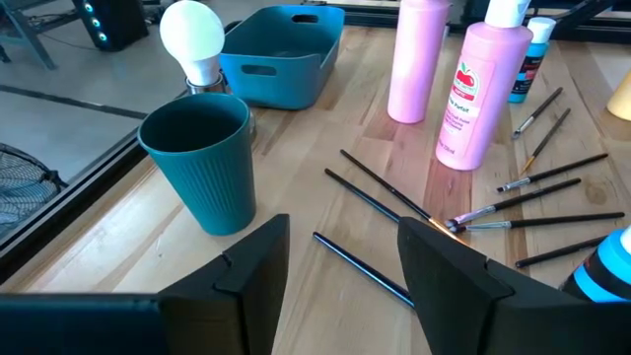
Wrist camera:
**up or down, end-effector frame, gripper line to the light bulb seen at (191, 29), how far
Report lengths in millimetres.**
86 mm up in the wrist view.

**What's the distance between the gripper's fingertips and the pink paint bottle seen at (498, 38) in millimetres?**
Approximately 226 mm.

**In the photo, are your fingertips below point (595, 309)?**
No.

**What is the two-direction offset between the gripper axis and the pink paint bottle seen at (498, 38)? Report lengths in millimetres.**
In the gripper frame, pointing the fingers straight at the pink paint bottle seen at (498, 38) calls for a shift of 129 mm to the right and 74 mm up.

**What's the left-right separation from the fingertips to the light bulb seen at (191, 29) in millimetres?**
Maybe 126 mm to the left.

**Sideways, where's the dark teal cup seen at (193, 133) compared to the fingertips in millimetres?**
Roughly 118 mm to the left for the dark teal cup.

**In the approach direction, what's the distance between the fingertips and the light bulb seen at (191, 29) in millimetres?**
That'd be 222 mm.

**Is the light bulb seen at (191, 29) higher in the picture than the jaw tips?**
Yes.

